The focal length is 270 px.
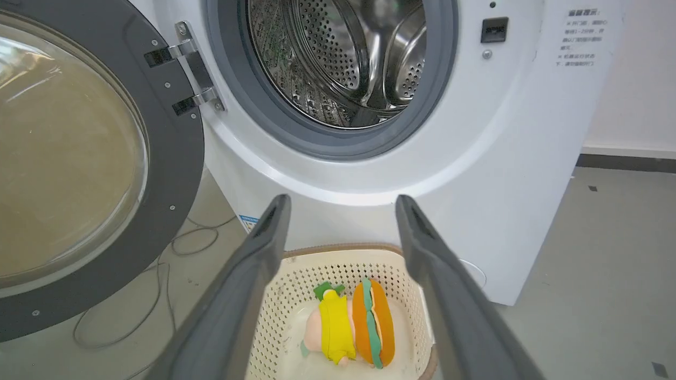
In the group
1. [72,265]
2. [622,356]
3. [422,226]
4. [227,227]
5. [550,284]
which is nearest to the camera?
[422,226]

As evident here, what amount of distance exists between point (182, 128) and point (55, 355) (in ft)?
2.306

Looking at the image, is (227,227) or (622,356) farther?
(227,227)

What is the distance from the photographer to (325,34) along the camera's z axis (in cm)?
67.5

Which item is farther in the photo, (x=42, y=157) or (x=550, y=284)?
(x=550, y=284)

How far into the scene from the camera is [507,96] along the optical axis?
0.276 meters

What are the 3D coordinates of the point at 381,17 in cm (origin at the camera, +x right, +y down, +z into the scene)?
(10.1, -40.4, 60.7)

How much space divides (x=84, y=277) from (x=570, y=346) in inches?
30.05

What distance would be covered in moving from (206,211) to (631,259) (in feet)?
3.855

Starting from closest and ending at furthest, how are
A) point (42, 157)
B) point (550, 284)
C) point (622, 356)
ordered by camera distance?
1. point (42, 157)
2. point (622, 356)
3. point (550, 284)

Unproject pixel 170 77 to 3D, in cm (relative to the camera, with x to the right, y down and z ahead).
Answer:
(-24.6, -16.6, 37.9)

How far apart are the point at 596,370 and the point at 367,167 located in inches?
19.40

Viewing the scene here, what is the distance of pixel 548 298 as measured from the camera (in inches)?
19.58

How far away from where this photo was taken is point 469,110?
30.3 centimetres

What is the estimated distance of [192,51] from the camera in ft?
1.298

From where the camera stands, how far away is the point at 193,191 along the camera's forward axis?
444mm

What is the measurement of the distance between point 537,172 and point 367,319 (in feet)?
1.090

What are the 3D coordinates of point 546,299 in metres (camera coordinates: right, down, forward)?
(0.402, 0.212, 0.495)

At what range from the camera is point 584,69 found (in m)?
0.223

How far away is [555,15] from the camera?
0.209 meters

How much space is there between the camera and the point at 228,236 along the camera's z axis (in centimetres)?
82.5

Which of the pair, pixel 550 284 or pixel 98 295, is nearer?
pixel 98 295

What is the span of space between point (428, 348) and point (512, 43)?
0.366m
